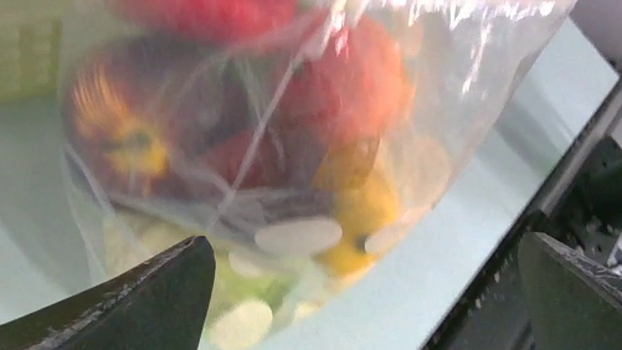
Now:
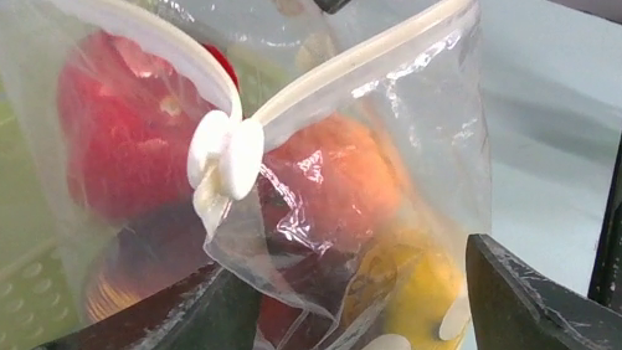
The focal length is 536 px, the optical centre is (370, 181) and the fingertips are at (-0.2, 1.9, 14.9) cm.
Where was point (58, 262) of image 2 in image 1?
[60, 31]
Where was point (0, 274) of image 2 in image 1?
out of view
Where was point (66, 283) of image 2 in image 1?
[59, 53]
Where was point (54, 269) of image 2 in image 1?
[55, 36]
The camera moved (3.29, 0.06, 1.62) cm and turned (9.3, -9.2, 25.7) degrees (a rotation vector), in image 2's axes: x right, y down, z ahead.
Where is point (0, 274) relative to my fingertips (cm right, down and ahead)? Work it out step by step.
Same point in image 1: out of view, so can't triangulate
Depth ≈ 24.3 cm
Right of the camera ≈ -17.0 cm
Down from the camera ≈ 4.3 cm
Offset = (right, down, depth) − fingertips = (-17.0, 4.3, 24.3) − (-0.2, 1.9, 14.9) = (-16.8, 2.4, 9.4) cm
Between the fingers? no
